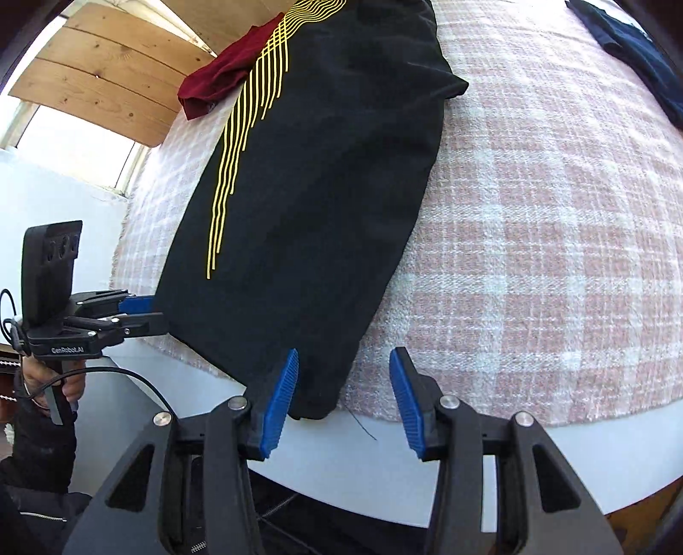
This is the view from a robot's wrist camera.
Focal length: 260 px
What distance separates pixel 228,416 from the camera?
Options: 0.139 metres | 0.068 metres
0.068 metres
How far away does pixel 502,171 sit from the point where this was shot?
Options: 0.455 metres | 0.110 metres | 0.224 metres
0.110 metres
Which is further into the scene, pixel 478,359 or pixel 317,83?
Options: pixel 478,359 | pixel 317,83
pixel 317,83
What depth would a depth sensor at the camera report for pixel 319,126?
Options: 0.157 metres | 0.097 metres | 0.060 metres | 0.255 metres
0.157 metres
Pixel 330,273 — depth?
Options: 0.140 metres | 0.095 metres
0.140 metres
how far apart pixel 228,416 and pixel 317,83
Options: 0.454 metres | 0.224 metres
0.224 metres
